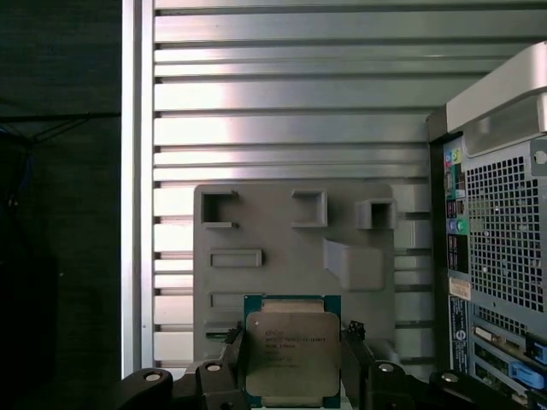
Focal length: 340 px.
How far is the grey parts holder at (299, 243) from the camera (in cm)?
36.9
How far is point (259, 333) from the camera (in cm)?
15.3
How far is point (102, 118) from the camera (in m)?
1.24
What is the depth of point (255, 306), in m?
0.17
